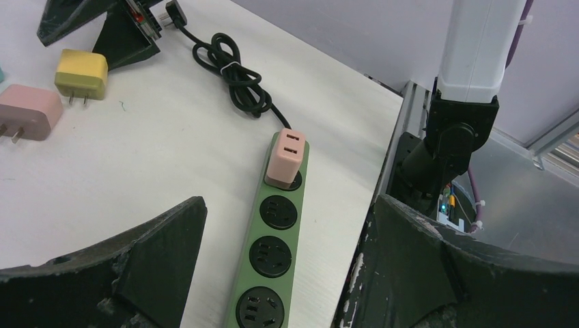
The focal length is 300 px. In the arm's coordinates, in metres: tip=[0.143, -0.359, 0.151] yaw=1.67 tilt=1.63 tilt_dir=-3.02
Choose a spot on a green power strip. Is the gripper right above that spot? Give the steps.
Green power strip: at (260, 301)
Where the gripper would land: (246, 284)
Error right in the image ≈ 0.012 m
Error up in the image ≈ -0.011 m
Image right, in the arm's axes = (cos(yaw), sin(yaw)) = (cos(1.67), sin(1.67)) = (-0.099, 0.995)
Image up, in the arm's axes = (-sin(yaw), cos(yaw)) = (-0.995, -0.099)
Move = error right × image right + error up × image up = 0.012 × (-0.099, 0.995) + (-0.011) × (-0.995, -0.099) = (0.010, 0.013) m
New position = tip + move = (0.143, -0.359) + (0.010, 0.013) = (0.153, -0.346) m
Length of the move = √(0.010² + 0.013²) = 0.016 m
Lined up (within 0.02 m)? 0.016 < 0.02, so yes
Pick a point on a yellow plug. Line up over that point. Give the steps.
Yellow plug: at (81, 75)
Where the gripper would land: (246, 284)
Error right in the image ≈ -0.197 m
Error up in the image ≈ 0.192 m
Image right, in the arm's axes = (cos(yaw), sin(yaw)) = (cos(1.67), sin(1.67)) = (-0.099, 0.995)
Image up, in the arm's axes = (-sin(yaw), cos(yaw)) = (-0.995, -0.099)
Move = error right × image right + error up × image up = -0.197 × (-0.099, 0.995) + 0.192 × (-0.995, -0.099) = (-0.172, -0.215) m
New position = tip + move = (0.143, -0.359) + (-0.172, -0.215) = (-0.029, -0.574) m
Length of the move = √((-0.172)² + (-0.215)²) = 0.275 m
Lined up before moving (within 0.02 m)? 0.275 ≥ 0.02, so no
